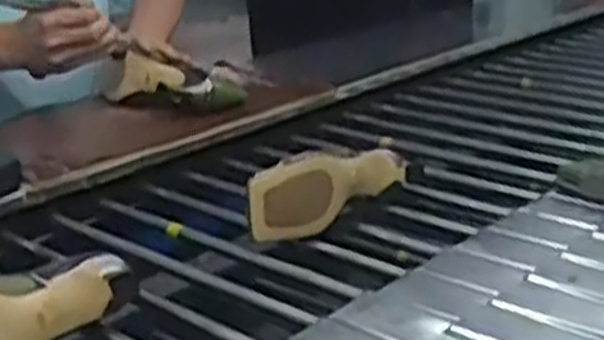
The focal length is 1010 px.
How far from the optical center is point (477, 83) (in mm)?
1685

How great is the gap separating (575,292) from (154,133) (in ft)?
2.287

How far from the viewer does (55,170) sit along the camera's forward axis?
116.8cm

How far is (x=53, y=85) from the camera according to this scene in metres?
1.515

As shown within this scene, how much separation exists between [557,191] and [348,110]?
495mm

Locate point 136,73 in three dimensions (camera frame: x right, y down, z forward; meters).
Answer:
(-0.230, -0.134, 1.405)

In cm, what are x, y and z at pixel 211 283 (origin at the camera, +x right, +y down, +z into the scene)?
(-8.8, 11.0, 97.8)

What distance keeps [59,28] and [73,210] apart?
289mm

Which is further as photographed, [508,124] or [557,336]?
[508,124]

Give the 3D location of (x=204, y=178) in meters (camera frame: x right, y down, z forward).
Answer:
(-0.123, 0.011, 1.267)

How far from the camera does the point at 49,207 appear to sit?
117.5cm

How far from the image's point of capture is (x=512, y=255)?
1.006 m

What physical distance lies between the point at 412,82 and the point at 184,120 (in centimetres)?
47.8

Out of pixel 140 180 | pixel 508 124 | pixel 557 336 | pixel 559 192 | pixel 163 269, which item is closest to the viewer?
pixel 557 336

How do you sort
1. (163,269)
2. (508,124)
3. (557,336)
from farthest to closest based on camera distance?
1. (508,124)
2. (163,269)
3. (557,336)

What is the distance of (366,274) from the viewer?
980 mm

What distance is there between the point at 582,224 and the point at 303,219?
0.295m

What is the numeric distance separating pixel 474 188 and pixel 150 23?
2.526ft

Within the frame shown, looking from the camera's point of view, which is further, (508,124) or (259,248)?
(508,124)

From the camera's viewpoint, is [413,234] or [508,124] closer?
[413,234]

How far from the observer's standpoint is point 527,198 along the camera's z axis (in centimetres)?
113.8

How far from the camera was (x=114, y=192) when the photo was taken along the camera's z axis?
48.68 inches

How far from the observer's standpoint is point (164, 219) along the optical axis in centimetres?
114.7
